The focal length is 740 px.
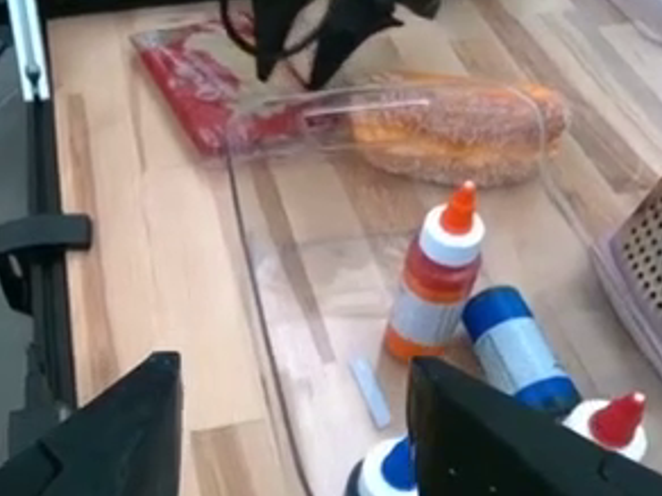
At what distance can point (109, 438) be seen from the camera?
0.073 meters

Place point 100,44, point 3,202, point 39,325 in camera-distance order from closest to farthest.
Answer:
point 39,325 < point 100,44 < point 3,202

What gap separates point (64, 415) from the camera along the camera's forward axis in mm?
315

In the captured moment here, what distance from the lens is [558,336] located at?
1.444ft

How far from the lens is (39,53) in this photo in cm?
53.7

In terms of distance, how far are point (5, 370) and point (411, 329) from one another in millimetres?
1174

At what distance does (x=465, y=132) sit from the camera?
0.469 meters

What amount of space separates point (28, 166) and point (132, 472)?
468 millimetres

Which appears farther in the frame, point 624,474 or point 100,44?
point 100,44

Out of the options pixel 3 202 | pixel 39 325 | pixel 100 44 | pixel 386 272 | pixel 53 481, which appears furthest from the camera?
pixel 3 202

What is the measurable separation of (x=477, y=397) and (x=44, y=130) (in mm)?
489

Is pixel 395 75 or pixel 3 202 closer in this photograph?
pixel 395 75

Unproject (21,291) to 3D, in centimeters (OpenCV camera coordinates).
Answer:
(-19.6, 2.7, 44.2)

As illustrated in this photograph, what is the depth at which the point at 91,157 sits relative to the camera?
50.2cm

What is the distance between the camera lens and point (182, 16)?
24.62 inches

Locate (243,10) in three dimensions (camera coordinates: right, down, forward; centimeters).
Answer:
(-7.8, -20.8, 63.9)

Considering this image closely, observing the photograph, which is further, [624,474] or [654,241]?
[654,241]

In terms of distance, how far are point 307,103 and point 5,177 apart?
1.377 metres

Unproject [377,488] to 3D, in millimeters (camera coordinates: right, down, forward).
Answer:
(15, 85, 263)

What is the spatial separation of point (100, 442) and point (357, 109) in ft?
1.361

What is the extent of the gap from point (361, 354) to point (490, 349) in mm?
69

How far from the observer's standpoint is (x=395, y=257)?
468 millimetres

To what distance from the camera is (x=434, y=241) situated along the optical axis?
0.347 meters
